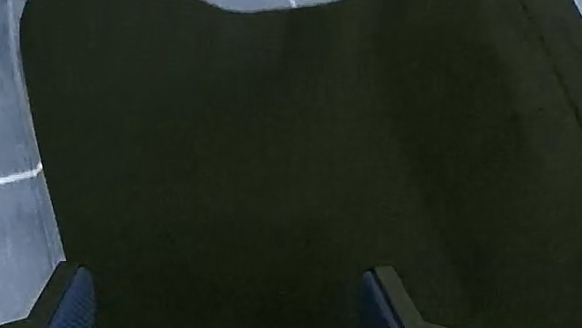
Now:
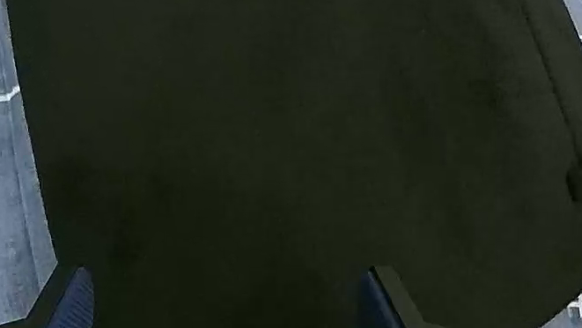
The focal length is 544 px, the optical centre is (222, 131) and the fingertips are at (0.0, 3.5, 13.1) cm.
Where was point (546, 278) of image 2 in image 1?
[573, 308]
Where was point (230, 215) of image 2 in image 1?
[254, 280]
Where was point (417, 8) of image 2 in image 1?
[430, 54]
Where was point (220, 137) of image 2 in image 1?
[241, 204]
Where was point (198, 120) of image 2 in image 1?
[219, 189]
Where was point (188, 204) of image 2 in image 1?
[213, 272]
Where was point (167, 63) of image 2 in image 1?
[187, 134]
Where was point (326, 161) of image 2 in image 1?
[346, 220]
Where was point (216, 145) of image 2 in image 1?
[237, 213]
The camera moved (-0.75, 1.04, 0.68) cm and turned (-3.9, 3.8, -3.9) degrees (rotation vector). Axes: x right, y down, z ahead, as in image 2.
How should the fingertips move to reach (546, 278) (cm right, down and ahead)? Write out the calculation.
Same point in image 1: (573, 308)
Lens distortion: too large to triangulate
Depth ~ 19.3 cm
Right of the camera ~ 13.6 cm
Down from the camera ~ 6.2 cm
From the fingertips = (right, down, depth) - fingertips = (13.6, 6.2, 19.3) - (0.0, 3.5, 13.1) = (13.6, 2.7, 6.2) cm
Between the fingers? no
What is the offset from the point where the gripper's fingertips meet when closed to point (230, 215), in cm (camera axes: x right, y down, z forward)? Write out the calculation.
Same point in image 1: (254, 280)
Lens distortion: too large to triangulate
Depth ~ 18.0 cm
Right of the camera = (x - centre x) * depth / focal length = (230 - 222) * 18.0 / 544 = 0.3 cm
Down from the camera = (y - centre y) * depth / focal length = (215 - 131) * 18.0 / 544 = 2.8 cm
From the fingertips = (right, down, depth) - fingertips = (0.3, 2.8, 18.0) - (0.0, 3.5, 13.1) = (0.3, -0.7, 4.9) cm
Between the fingers? no
